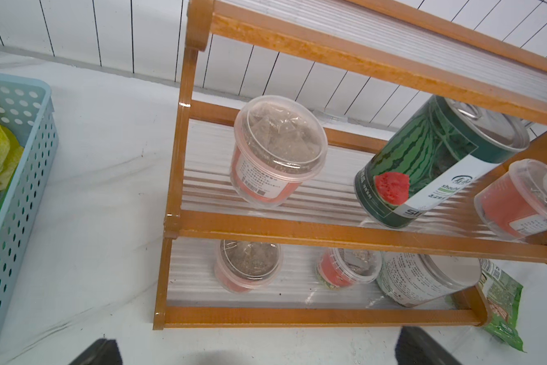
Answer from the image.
<question>Depth-wise, the green packet at (501, 289) or the white-lidded jar at (279, 133): which comes first?</question>
<answer>the white-lidded jar</answer>
<question>Width across the white-lidded jar at (279, 133), please. Roughly is fine. Write numbers in words.</question>
<answer>three inches</answer>
<question>How far back from the lens is the dark green tin can? Roughly is fine. Write numbers in words.</question>
<answer>eight inches</answer>
<question>How far is the green packet at (501, 289) to the dark green tin can at (457, 138)? Roughly is fine. Write numbers in words.</question>
<answer>eighteen inches</answer>
